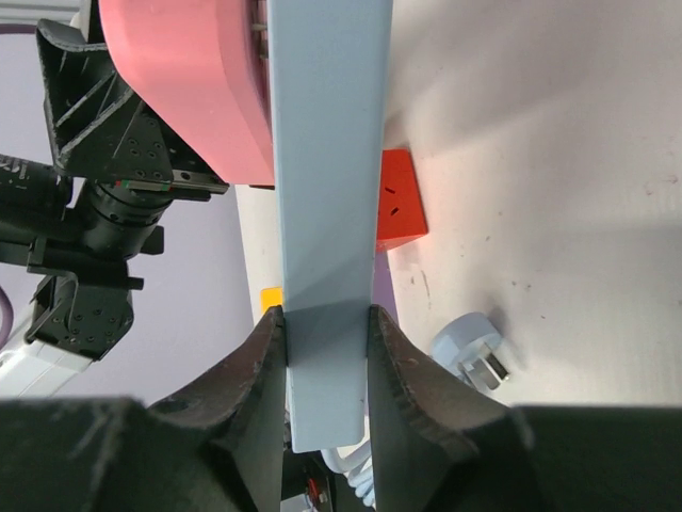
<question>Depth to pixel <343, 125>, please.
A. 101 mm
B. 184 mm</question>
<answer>A</answer>
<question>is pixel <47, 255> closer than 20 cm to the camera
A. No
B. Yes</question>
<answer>A</answer>
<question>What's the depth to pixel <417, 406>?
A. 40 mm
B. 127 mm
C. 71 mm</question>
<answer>C</answer>
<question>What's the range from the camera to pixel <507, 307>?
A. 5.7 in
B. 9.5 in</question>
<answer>B</answer>
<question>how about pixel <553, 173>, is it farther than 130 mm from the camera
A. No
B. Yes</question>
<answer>B</answer>
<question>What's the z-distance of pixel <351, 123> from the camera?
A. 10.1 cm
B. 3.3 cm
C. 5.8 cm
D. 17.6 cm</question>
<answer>A</answer>
